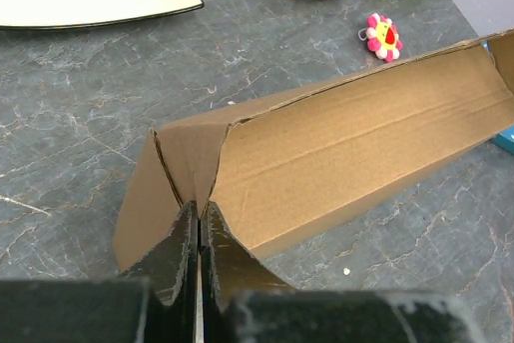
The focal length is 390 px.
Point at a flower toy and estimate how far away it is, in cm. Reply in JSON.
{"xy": [382, 34], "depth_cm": 51.6}
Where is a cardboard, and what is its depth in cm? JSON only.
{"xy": [291, 164], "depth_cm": 18.8}
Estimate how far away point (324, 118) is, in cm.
20.5
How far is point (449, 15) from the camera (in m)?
0.63
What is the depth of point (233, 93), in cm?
42.0
